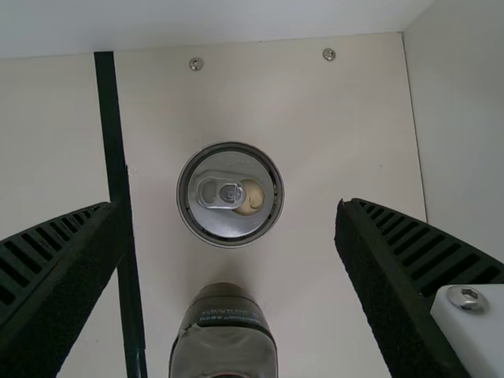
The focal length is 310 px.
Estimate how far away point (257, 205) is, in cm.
16.0
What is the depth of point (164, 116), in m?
0.306
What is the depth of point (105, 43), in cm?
29.0
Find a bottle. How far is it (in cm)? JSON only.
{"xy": [224, 350], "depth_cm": 16.6}
